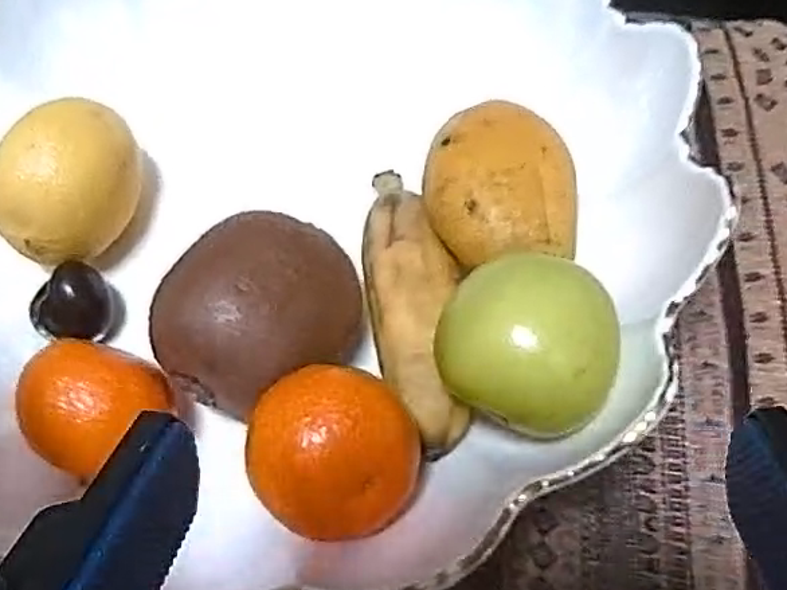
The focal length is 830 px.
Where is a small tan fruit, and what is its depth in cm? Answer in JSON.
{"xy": [497, 163], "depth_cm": 24.7}
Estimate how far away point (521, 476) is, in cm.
19.4
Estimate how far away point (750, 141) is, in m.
0.318
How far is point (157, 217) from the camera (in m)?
0.289
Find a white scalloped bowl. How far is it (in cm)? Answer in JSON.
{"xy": [288, 42], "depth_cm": 32.3}
